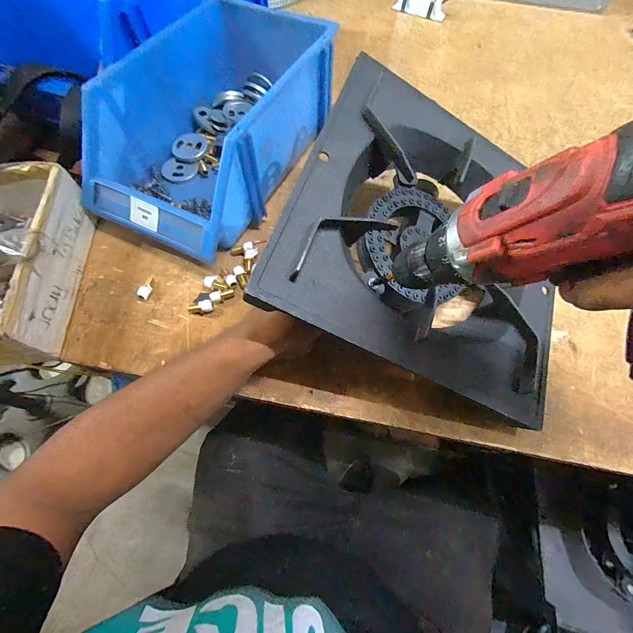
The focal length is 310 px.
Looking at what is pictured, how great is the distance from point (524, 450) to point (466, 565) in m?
0.343

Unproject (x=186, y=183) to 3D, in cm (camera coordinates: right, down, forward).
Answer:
(-18.4, -18.7, 44.0)

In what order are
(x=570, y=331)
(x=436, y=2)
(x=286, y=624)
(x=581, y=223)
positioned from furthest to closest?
1. (x=436, y=2)
2. (x=570, y=331)
3. (x=286, y=624)
4. (x=581, y=223)

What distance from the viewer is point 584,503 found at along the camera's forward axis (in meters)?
0.532

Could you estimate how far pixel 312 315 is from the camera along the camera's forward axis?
0.767ft

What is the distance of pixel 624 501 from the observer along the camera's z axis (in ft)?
1.695

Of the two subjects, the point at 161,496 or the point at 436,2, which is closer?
the point at 436,2

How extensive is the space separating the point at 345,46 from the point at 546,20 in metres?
0.453

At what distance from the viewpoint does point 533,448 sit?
0.978 ft

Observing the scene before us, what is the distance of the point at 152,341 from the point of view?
13.53 inches

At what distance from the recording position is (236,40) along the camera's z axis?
0.473 metres

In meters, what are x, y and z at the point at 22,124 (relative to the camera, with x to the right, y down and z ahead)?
(-0.404, -0.263, 0.428)

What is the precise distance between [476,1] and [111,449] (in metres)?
1.074

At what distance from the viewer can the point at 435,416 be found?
0.314 m

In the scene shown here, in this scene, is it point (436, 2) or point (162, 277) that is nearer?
point (162, 277)

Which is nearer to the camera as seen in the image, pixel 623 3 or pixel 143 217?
pixel 143 217

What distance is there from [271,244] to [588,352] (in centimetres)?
36.3

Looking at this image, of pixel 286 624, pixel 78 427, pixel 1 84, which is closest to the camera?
pixel 286 624

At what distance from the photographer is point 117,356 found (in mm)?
337

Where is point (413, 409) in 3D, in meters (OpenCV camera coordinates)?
(0.099, 0.095, 0.316)

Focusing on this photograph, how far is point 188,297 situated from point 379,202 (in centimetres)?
24.1

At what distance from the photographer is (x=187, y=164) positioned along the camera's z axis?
0.450 metres

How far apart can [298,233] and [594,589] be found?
2.368 feet
